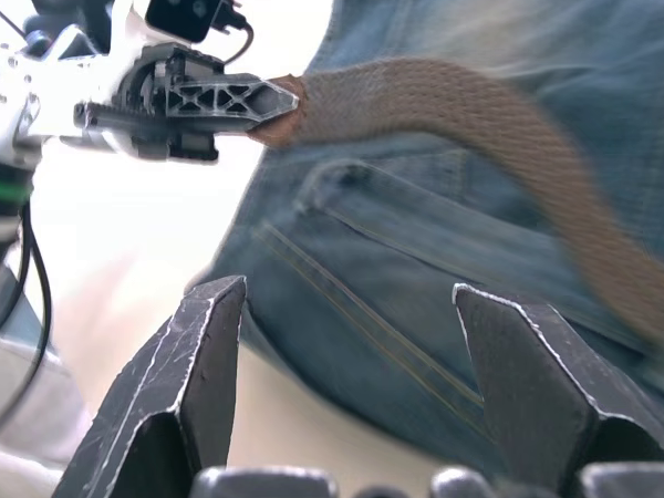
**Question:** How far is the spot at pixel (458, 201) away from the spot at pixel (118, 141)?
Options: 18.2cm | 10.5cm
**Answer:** 18.2cm

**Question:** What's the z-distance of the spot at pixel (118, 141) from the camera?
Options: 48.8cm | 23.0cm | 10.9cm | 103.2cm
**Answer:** 23.0cm

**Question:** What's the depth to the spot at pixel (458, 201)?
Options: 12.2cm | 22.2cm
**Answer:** 22.2cm

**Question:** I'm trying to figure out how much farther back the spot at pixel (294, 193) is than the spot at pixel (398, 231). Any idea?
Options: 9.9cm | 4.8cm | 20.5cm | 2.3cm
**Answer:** 4.8cm

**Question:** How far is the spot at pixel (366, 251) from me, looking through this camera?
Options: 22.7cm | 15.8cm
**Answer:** 22.7cm

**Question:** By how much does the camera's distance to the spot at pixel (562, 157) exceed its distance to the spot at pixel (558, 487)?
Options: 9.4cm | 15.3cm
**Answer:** 9.4cm

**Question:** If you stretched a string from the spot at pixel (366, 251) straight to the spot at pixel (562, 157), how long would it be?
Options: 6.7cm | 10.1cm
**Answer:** 10.1cm

